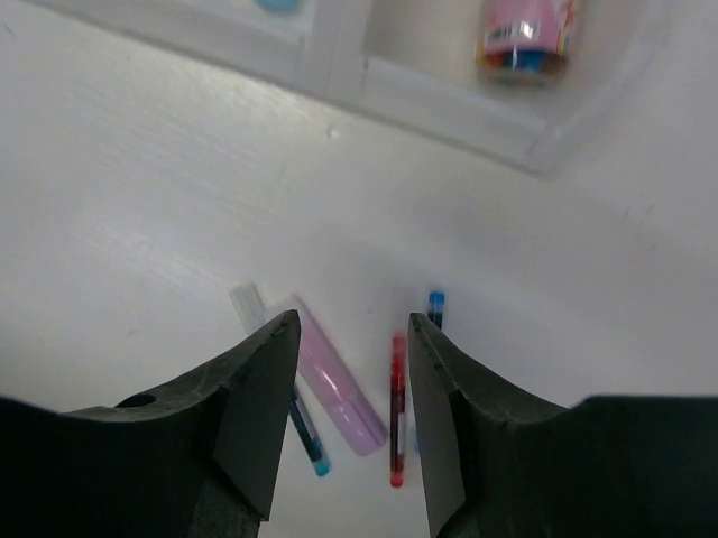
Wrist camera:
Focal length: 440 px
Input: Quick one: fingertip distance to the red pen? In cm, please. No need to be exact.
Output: 16 cm.
